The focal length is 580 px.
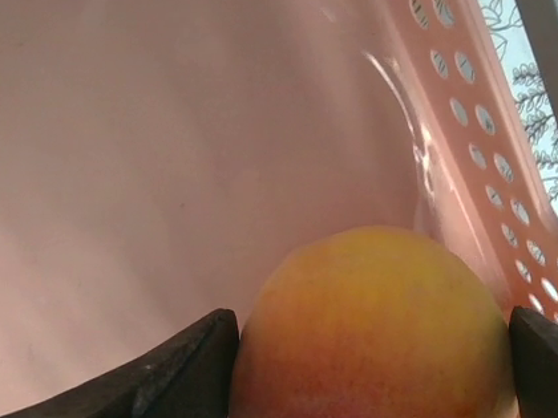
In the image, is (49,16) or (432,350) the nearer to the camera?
(432,350)

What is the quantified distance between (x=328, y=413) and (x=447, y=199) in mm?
100

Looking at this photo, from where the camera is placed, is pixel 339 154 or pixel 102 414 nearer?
pixel 102 414

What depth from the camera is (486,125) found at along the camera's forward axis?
0.15 meters

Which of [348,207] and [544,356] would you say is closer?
[544,356]

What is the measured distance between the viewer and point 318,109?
0.581 ft

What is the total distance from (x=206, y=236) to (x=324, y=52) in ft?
0.22

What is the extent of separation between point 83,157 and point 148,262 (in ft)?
0.12

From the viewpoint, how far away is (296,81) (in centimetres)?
17.4

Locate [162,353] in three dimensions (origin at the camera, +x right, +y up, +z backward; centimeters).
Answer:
(-2.2, -2.8, -11.5)

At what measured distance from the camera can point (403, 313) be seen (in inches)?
4.59

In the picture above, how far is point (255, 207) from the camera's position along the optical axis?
7.27 inches

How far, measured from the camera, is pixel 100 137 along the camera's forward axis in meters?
0.17

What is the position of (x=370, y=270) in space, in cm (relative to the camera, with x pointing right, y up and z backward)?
(2.0, -1.3, -12.3)

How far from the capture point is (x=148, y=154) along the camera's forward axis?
0.18m

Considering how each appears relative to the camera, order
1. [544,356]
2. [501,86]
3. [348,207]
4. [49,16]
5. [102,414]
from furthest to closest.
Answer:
[348,207] > [49,16] > [501,86] > [544,356] > [102,414]

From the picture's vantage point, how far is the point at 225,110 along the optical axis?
17.5 cm

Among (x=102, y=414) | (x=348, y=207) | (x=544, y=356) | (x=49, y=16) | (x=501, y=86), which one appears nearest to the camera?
(x=102, y=414)

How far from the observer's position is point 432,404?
112 millimetres

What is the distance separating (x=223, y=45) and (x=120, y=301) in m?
0.09

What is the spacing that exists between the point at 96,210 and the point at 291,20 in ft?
0.26

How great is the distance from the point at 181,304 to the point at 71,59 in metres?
0.08

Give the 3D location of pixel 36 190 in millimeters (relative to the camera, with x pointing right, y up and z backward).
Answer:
(-67, 5, -177)
